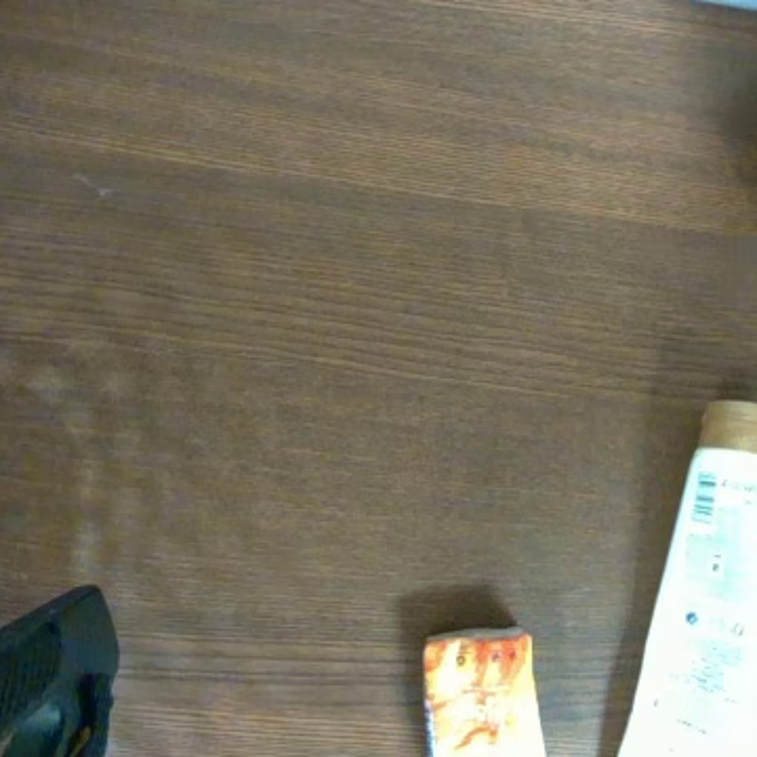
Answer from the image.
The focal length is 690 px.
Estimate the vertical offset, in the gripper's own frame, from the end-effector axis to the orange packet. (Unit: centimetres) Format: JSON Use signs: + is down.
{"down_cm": 22.0}
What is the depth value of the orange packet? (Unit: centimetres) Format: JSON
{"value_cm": 32.6}
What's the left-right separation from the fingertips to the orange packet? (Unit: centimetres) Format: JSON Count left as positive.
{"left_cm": -1.4}
